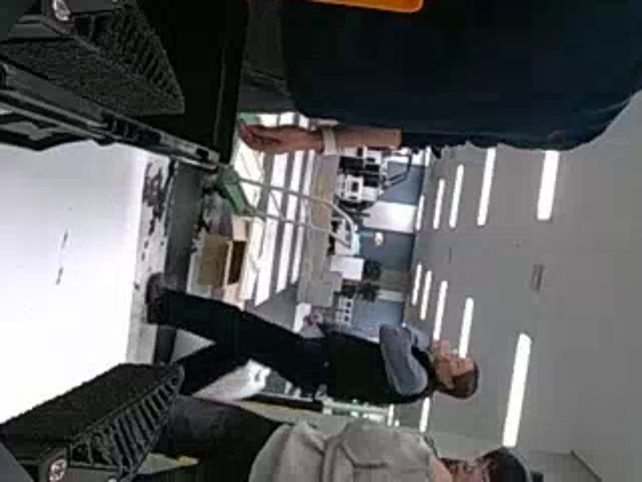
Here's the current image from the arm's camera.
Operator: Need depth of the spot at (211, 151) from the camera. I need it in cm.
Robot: about 42.4 centimetres
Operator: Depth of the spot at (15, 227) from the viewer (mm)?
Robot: about 387 millimetres
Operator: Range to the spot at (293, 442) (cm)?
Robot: about 139.0 centimetres
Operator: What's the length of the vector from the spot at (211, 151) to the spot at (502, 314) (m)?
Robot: about 5.058 metres
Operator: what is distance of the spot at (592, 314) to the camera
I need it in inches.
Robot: about 119.1 inches
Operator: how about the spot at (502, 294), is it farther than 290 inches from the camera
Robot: no
